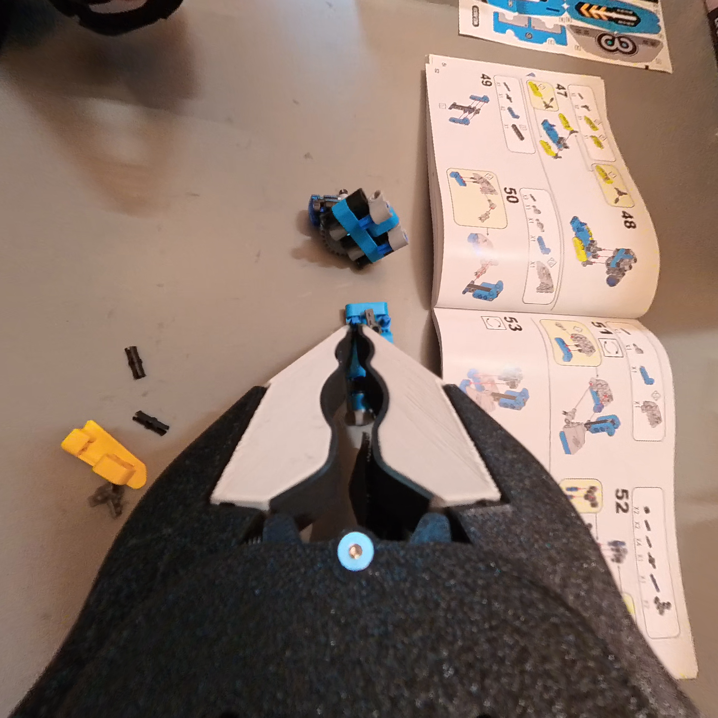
1. If you stretched a string from the point at 181,359 straight to the point at 291,124, how long would it be?
A. 0.072 m
B. 0.159 m
C. 0.033 m
B. 0.159 m
2. How far apart are the point at 327,106 and the point at 676,377 in real space, point to point?
A. 0.495 m
B. 0.273 m
B. 0.273 m
3. From the camera's point of view, is the point at 291,124 more than 0.3 m away?
A. Yes
B. No
B. No
4. How far from the point at 79,65 is the point at 453,605?
A. 0.183 m
B. 0.063 m
C. 0.311 m
D. 0.107 m
C. 0.311 m
5. Tell me if the point at 699,695 is nearer to the camera than 0.08 m.
A. Yes
B. No
B. No
